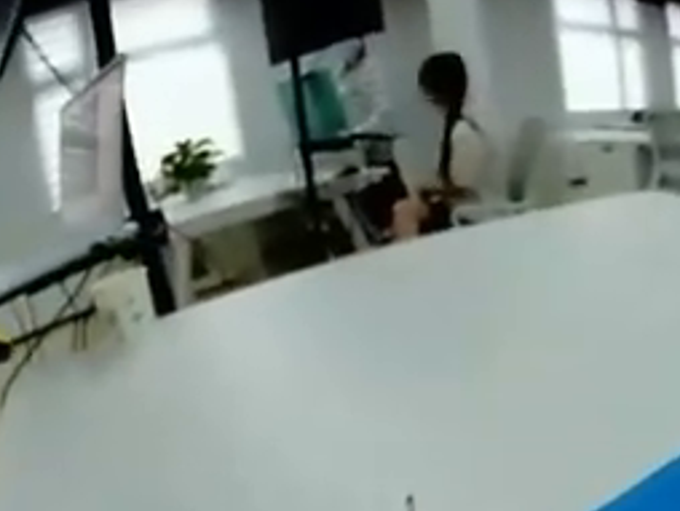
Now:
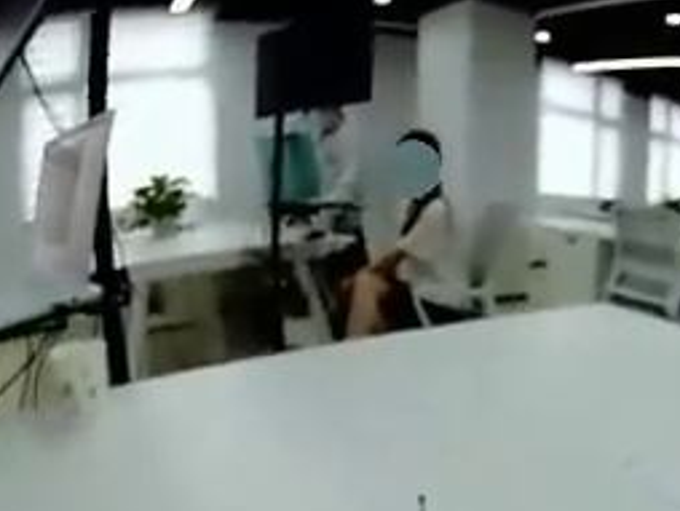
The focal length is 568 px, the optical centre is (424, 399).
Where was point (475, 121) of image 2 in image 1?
[492, 47]
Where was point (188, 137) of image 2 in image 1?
[207, 103]
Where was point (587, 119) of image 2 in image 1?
[605, 32]
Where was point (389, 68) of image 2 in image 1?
[397, 5]
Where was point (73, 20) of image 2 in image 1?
[71, 11]
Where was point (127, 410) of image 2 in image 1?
[172, 334]
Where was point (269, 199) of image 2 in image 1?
[297, 140]
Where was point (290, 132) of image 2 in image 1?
[307, 72]
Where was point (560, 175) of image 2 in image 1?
[587, 91]
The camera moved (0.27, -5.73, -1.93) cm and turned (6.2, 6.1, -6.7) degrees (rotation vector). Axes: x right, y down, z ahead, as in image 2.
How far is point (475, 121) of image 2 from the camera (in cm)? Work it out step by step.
Same point in image 1: (492, 47)
Lens distortion: too large to triangulate
Estimated depth ≈ 382.6 cm
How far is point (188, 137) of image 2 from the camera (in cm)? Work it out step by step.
Same point in image 1: (207, 103)
Lens distortion: too large to triangulate
Estimated depth ≈ 376.1 cm
